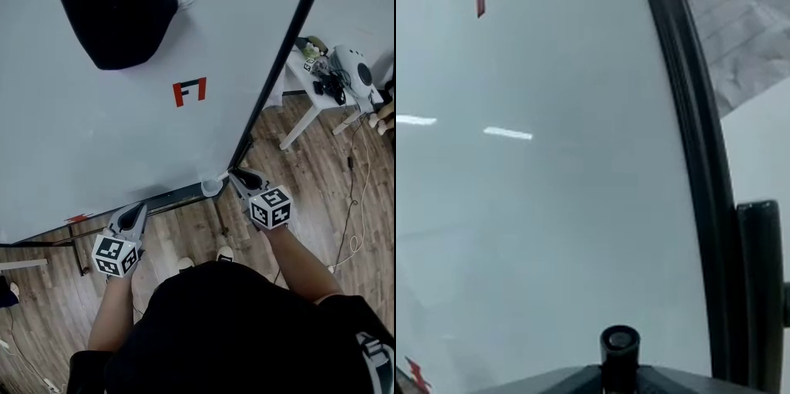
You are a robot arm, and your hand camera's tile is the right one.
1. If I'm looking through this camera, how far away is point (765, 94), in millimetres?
The depth is 141 mm.
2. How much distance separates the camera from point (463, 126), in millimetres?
239 mm from the camera.
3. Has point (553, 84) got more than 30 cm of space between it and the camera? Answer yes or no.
no
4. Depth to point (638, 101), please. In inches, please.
Somewhere near 5.8 in.
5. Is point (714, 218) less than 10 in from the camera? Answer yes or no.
yes
